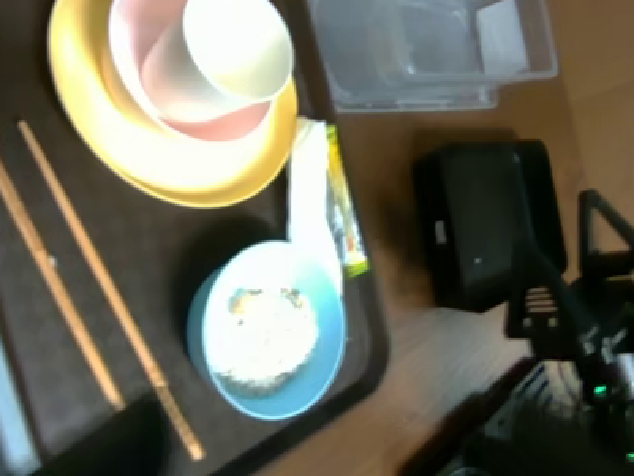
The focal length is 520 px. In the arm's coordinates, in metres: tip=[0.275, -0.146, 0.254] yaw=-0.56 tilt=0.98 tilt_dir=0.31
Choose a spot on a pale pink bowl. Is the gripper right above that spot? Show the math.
Pale pink bowl: at (146, 11)
Where the gripper would land: (6, 370)
Error right in the picture ≈ 0.038 m
Error up in the picture ≈ 0.218 m
Picture right, in the arm's axes = (cos(yaw), sin(yaw)) = (cos(-0.56), sin(-0.56)) = (0.847, -0.531)
Picture up, in the arm's axes = (-sin(yaw), cos(yaw)) = (0.531, 0.847)
Move = error right · picture right + error up · picture up = 0.038 · (0.847, -0.531) + 0.218 · (0.531, 0.847) = (0.148, 0.164) m
New position = tip + move = (0.275, -0.146) + (0.148, 0.164) = (0.423, 0.018) m
Length of the move = √(0.148² + 0.164²) = 0.221 m
Lined up (within 0.02 m)? 0.221 ≥ 0.02, so no
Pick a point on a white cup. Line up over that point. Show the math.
White cup: at (236, 35)
Where the gripper would land: (6, 370)
Error right in the picture ≈ 0.075 m
Error up in the picture ≈ 0.196 m
Picture right, in the arm's axes = (cos(yaw), sin(yaw)) = (cos(-0.56), sin(-0.56)) = (0.847, -0.531)
Picture up, in the arm's axes = (-sin(yaw), cos(yaw)) = (0.531, 0.847)
Move = error right · picture right + error up · picture up = 0.075 · (0.847, -0.531) + 0.196 · (0.531, 0.847) = (0.168, 0.126) m
New position = tip + move = (0.275, -0.146) + (0.168, 0.126) = (0.443, -0.020) m
Length of the move = √(0.168² + 0.126²) = 0.210 m
Lined up already (within 0.02 m)? 0.210 ≥ 0.02, so no
